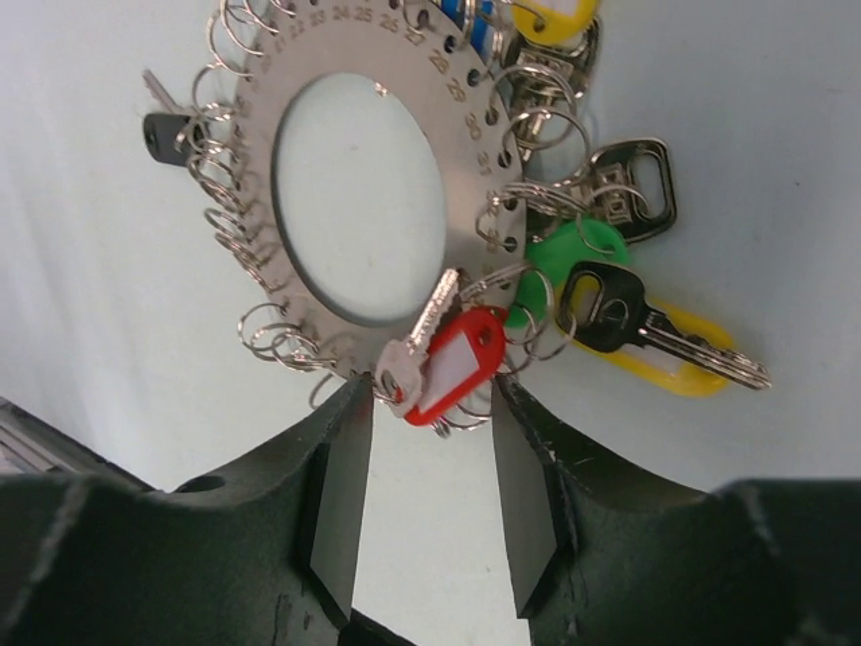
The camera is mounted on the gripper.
(1) If we cropped this photo down to only its right half, would the yellow key tag seen at (563, 19) still be in it?
Solution: yes
(2) To crop this photo so the small black-headed key seen at (620, 319) is cut out but the red-tagged key seen at (467, 353) stays in, which side should be trimmed: right or left?
Solution: right
(3) If someone blew on the small black-headed key seen at (620, 319) from the side facing away from the middle of the photo, which way would it drift in the image, left or right?
Solution: left
